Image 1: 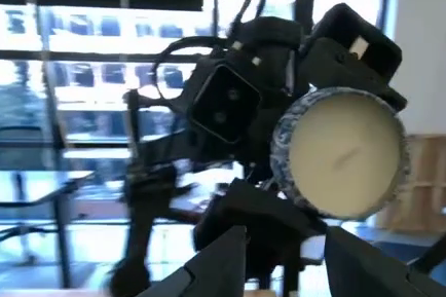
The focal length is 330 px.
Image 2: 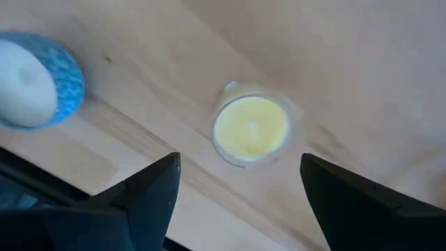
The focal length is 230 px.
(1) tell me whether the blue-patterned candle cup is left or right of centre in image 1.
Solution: Right
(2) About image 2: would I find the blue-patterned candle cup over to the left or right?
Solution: Left
